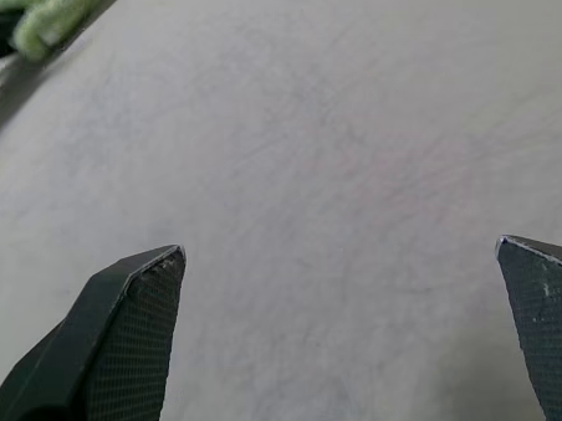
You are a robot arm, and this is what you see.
Is pixel 108,414 out past 3 centimeters from the camera?
(A) No
(B) Yes
Answer: (B)
How much distance separates the camera from pixel 199,338?
(A) 8.5 centimeters
(B) 16.2 centimeters
Answer: (B)
For this image, determine the depth of pixel 297,39.
(A) 120.5 centimeters
(B) 40.6 centimeters
(C) 23.6 centimeters
(D) 70.0 centimeters
Answer: (C)
Which would the camera see as farther away: pixel 542,226 or pixel 527,335?
(A) pixel 542,226
(B) pixel 527,335
Answer: (A)
From where this photo was taken, how far away is pixel 438,347?
(A) 22.2 centimeters
(B) 40.9 centimeters
(C) 12.1 centimeters
Answer: (C)
Let me know the depth of pixel 165,168.
(A) 48.0 centimeters
(B) 100.0 centimeters
(C) 23.0 centimeters
Answer: (C)
